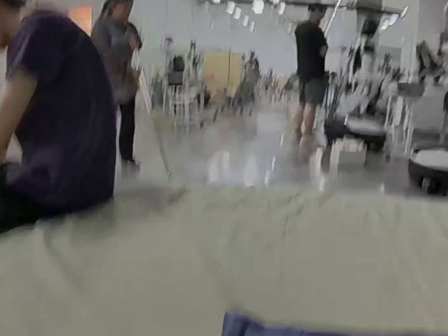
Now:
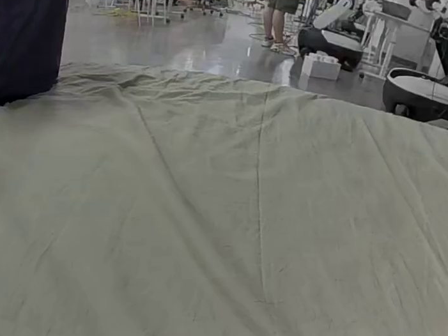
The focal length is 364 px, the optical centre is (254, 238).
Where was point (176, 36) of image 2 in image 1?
[210, 137]
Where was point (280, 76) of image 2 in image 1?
[313, 167]
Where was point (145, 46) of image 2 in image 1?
[183, 149]
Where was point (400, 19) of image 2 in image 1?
[416, 95]
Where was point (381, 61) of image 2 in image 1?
[404, 138]
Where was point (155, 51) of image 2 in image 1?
[193, 152]
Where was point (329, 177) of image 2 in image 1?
[342, 264]
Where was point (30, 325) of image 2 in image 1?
out of view
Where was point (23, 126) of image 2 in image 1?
[92, 236]
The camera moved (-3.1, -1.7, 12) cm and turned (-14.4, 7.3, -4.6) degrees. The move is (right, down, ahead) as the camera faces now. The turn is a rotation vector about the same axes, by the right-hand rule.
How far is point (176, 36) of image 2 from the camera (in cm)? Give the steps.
Same point in image 1: (210, 137)
Lens distortion: too large to triangulate
Depth ≈ 380.7 cm
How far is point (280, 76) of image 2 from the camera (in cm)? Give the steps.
Same point in image 1: (313, 167)
Lens distortion: too large to triangulate
Depth ≈ 301.0 cm
